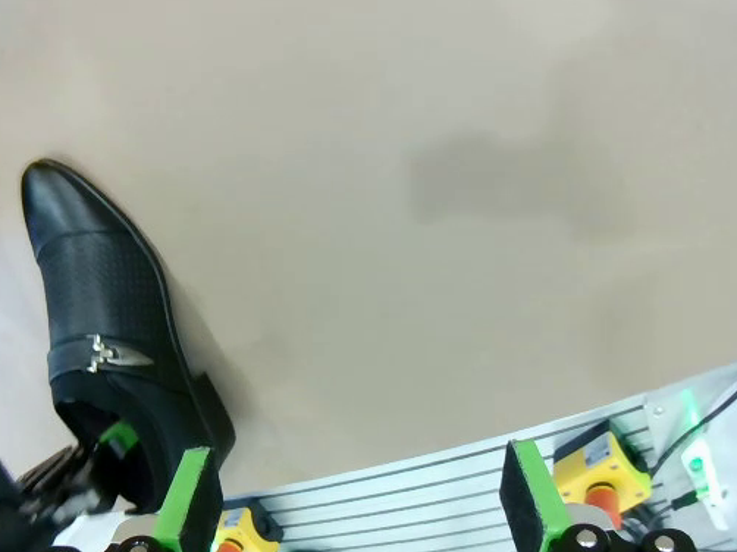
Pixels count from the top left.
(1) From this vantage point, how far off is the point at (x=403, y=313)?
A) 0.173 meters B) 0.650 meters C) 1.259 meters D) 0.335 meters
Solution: D
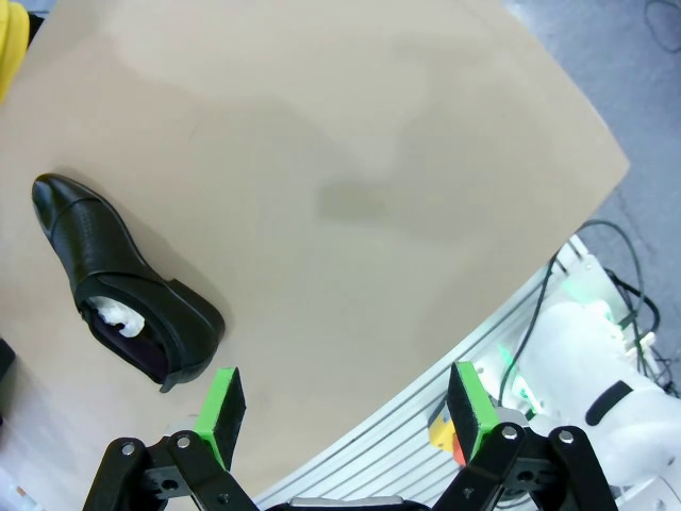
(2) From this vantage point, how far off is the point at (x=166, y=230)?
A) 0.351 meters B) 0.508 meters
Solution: A
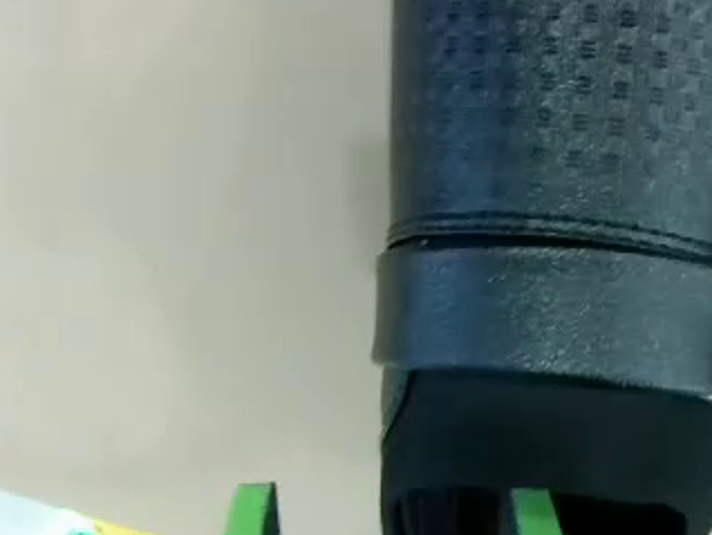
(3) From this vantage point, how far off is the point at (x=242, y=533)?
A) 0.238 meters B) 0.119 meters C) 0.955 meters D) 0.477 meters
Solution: B
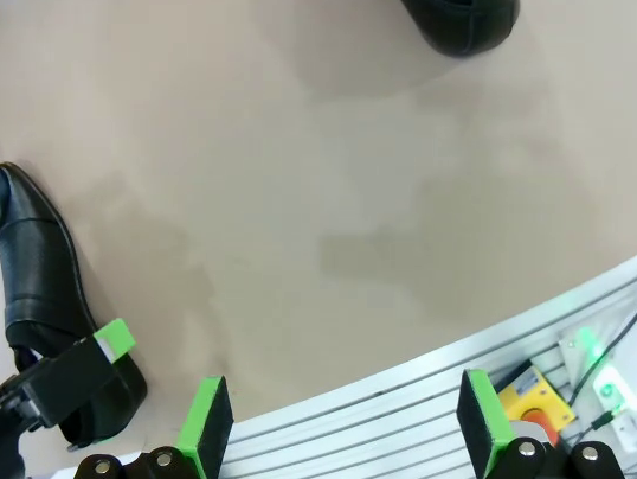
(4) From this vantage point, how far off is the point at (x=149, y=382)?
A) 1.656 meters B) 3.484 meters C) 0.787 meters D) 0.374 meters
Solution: D
